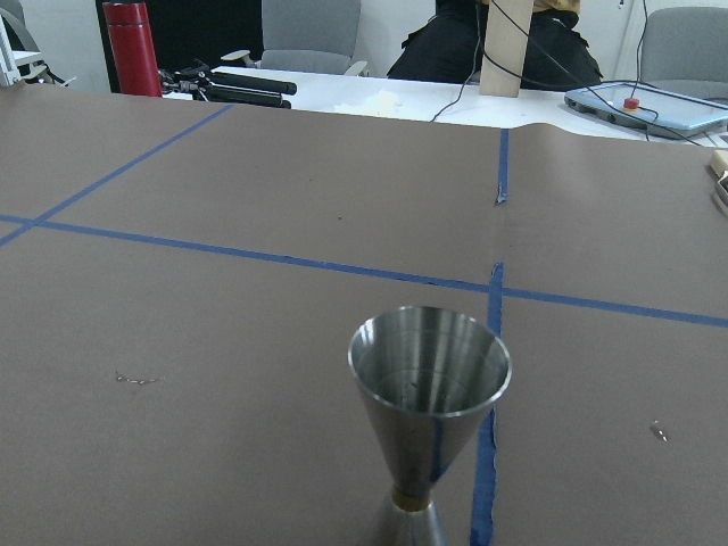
[INFO] the surface at (713,485) distance to camera: 0.257 meters
[INFO] distance from camera to the jigger @ (429,393): 0.173 meters
[INFO] range to the surface at (213,255): 0.431 meters
[INFO] estimated 3D distance, the jigger @ (429,393) to the surface at (713,485): 0.182 meters
